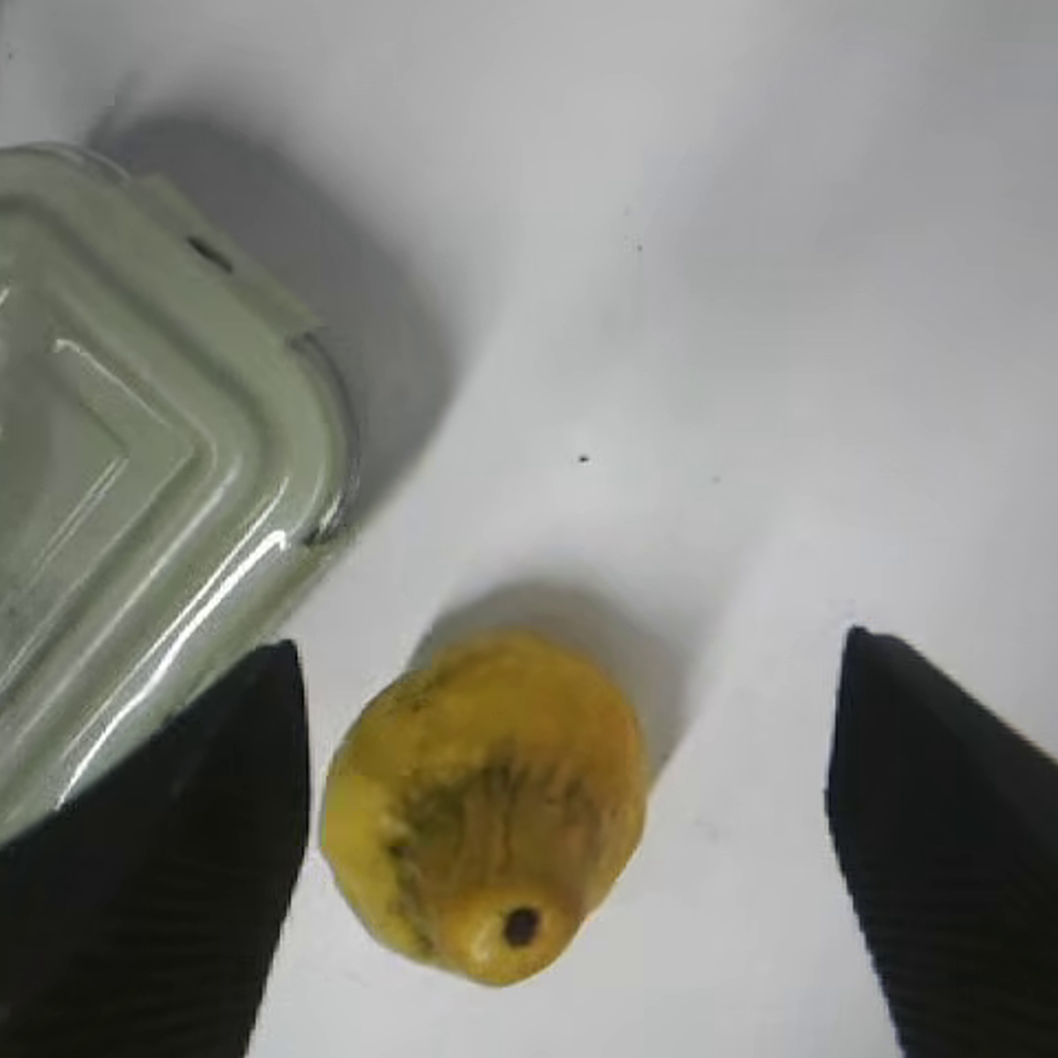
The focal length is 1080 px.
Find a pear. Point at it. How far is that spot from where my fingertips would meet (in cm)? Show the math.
Where the fingertips would meet: at (567, 715), depth ≈ 12.1 cm
Pear: at (490, 805), depth ≈ 20.3 cm
Forward = object depth - fingertip depth = 20.3 - 12.1 = 8.2 cm
Right of the fingertips ≈ -1.5 cm
Down from the fingertips ≈ 3.4 cm
Distance = √(forward² + right² + down²) = √(8.2² + (-1.5)² + 3.4²) = 9.0 cm
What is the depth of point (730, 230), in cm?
25.1
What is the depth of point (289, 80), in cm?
26.4
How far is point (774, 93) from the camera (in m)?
0.247
